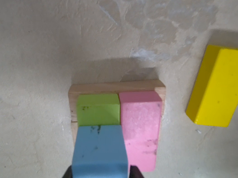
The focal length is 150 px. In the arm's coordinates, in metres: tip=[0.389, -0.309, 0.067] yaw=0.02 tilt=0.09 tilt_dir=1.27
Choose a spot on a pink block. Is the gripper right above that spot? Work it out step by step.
Pink block: at (140, 130)
Going straight down, the gripper lands at: (102, 161)
Offset right in the image ≈ 0.028 m
Offset up in the image ≈ 0.005 m
Image right, in the arm's axes = (cos(yaw), sin(yaw)) = (cos(0.02), sin(0.02)) = (1.000, 0.020)
Image up, in the arm's axes = (-sin(yaw), cos(yaw)) = (-0.020, 1.000)
Move = offset right × image right + offset up × image up = 0.028 × (1.000, 0.020) + 0.005 × (-0.020, 1.000) = (0.028, 0.006) m
Goal = tip + move = (0.389, -0.309) + (0.028, 0.006) = (0.417, -0.303) m
Length of the move = √(0.028² + 0.006²) = 0.029 m
Lined up (within 0.02 m)? 0.029 ≥ 0.02, so no
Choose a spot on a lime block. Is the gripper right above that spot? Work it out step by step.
Lime block: at (98, 109)
Going straight down, the gripper lands at: (102, 161)
Offset right in the image ≈ -0.003 m
Offset up in the image ≈ 0.022 m
Image right, in the arm's axes = (cos(yaw), sin(yaw)) = (cos(0.02), sin(0.02)) = (1.000, 0.020)
Image up, in the arm's axes = (-sin(yaw), cos(yaw)) = (-0.020, 1.000)
Move = offset right × image right + offset up × image up = -0.003 × (1.000, 0.020) + 0.022 × (-0.020, 1.000) = (-0.003, 0.022) m
Goal = tip + move = (0.389, -0.309) + (-0.003, 0.022) = (0.386, -0.287) m
Length of the move = √((-0.003)² + 0.022²) = 0.022 m
Lined up (within 0.02 m)? 0.022 ≥ 0.02, so no
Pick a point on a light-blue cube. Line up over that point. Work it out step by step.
Light-blue cube: at (99, 161)
Going straight down, the gripper lands at: (102, 161)
Offset right in the image ≈ -0.002 m
Offset up in the image ≈ 0.011 m
Image right, in the arm's axes = (cos(yaw), sin(yaw)) = (cos(0.02), sin(0.02)) = (1.000, 0.020)
Image up, in the arm's axes = (-sin(yaw), cos(yaw)) = (-0.020, 1.000)
Move = offset right × image right + offset up × image up = -0.002 × (1.000, 0.020) + 0.011 × (-0.020, 1.000) = (-0.002, 0.011) m
Goal = tip + move = (0.389, -0.309) + (-0.002, 0.011) = (0.387, -0.298) m
Length of the move = √((-0.002)² + 0.011²) = 0.011 m
Lined up already (within 0.02 m)? 0.011 < 0.02, so yes
